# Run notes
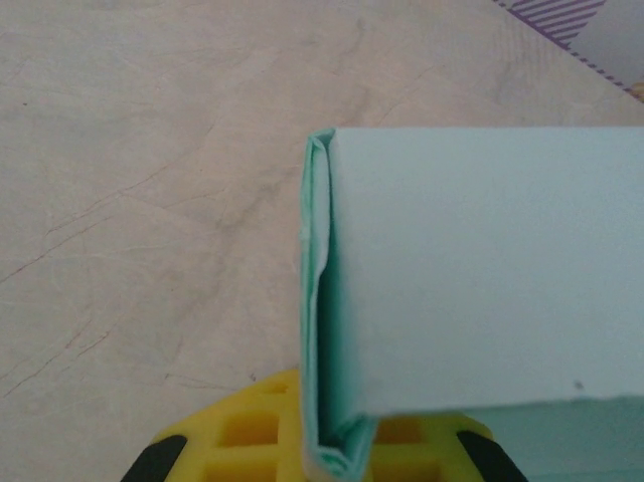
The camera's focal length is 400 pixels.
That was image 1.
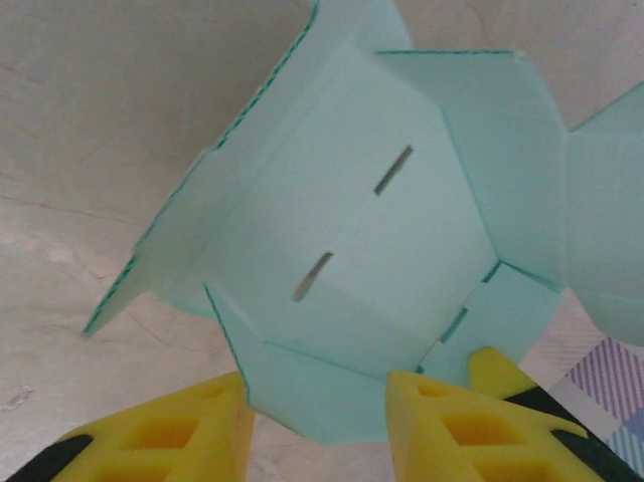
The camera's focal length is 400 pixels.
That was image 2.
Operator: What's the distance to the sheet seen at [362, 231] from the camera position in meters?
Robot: roughly 0.164 m
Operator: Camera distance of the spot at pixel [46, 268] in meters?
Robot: roughly 0.120 m
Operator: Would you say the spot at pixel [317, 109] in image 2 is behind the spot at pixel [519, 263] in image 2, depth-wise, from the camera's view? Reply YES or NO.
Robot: NO
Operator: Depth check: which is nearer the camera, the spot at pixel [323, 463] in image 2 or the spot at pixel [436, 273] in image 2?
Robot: the spot at pixel [436, 273] in image 2
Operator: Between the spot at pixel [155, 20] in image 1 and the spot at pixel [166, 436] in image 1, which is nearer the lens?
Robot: the spot at pixel [166, 436] in image 1
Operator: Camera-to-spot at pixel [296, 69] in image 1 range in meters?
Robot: roughly 0.245 m
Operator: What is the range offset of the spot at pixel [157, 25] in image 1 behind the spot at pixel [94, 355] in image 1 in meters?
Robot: roughly 0.107 m
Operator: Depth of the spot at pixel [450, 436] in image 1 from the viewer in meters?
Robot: roughly 0.061 m
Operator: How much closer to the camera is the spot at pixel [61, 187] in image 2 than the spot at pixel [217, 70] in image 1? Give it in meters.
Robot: 0.111 m
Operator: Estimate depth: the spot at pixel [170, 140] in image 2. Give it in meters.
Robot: roughly 0.117 m
